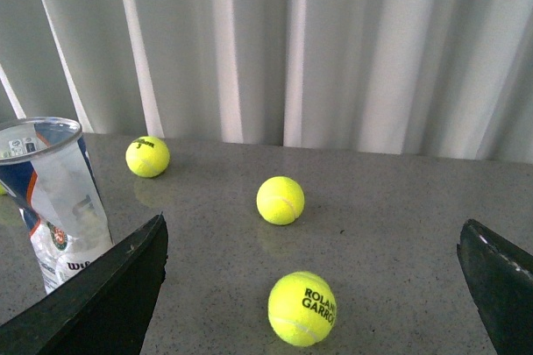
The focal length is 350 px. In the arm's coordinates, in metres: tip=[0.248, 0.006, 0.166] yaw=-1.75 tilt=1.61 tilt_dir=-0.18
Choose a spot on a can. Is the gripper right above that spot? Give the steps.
Can: pixel (55, 196)
Spot straight below the gripper: below the picture
Error right in the picture ≈ -0.180 m
Error up in the picture ≈ 0.137 m
Picture right, in the arm's axes = (cos(yaw), sin(yaw)) = (cos(-1.75), sin(-1.75)) = (-0.178, -0.984)
Picture up, in the arm's axes = (-sin(yaw), cos(yaw)) = (0.984, -0.178)
Move = error right × picture right + error up × picture up = -0.180 × (-0.178, -0.984) + 0.137 × (0.984, -0.178) = (0.167, 0.153) m
Goal = tip + move = (0.248, 0.006) + (0.167, 0.153) = (0.415, 0.159) m
Distance to move = √(0.167² + 0.153²) = 0.226 m
Lined up (within 0.02 m)? 0.226 ≥ 0.02, so no
